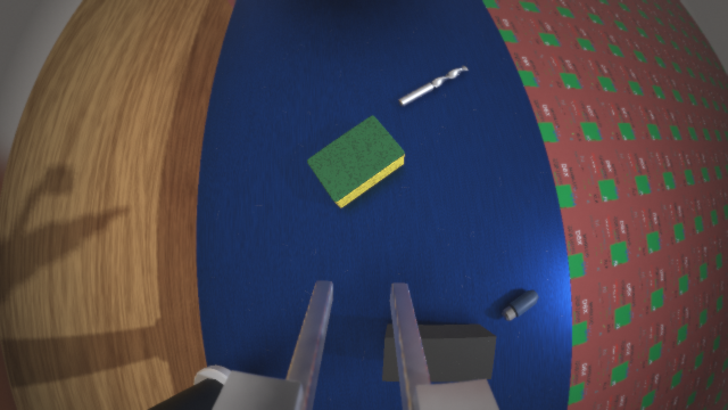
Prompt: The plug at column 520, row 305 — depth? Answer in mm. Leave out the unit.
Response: 278

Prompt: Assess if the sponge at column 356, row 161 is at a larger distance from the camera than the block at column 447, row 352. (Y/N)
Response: Y

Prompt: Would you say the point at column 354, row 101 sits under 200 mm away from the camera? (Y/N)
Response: N

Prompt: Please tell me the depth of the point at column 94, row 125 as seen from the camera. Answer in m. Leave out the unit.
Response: 0.356

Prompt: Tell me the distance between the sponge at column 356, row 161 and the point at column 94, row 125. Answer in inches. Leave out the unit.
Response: 21.2

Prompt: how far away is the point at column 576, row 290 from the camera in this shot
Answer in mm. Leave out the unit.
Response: 911

